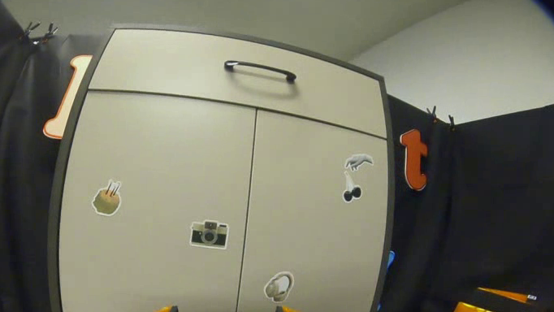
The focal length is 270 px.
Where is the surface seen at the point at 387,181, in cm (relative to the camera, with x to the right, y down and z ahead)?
(19.7, 4.4, 43.3)

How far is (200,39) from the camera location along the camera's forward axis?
378mm

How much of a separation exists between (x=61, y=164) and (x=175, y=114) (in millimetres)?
172

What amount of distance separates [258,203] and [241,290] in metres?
0.135

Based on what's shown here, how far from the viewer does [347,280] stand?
359 mm

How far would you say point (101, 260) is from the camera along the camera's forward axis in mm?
238

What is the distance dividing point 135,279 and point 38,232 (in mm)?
467

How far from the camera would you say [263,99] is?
1.274 feet

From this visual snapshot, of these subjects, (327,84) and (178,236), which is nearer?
(178,236)

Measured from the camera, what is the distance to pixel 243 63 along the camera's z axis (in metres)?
0.394

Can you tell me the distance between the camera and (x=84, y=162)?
0.859 ft

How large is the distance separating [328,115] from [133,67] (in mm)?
320

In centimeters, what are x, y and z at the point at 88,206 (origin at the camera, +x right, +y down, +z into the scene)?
(-22.8, 6.3, 25.0)

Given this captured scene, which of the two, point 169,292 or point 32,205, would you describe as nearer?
point 169,292

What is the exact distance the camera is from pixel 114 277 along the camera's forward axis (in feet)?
0.781

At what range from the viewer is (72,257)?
0.223 m

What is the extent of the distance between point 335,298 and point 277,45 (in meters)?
0.501

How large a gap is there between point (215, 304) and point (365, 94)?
48.5 centimetres

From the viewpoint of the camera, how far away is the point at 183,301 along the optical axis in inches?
10.36

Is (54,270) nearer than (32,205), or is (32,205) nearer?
(54,270)

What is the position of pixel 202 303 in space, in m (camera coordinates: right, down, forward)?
(-0.089, 0.213, 0.272)
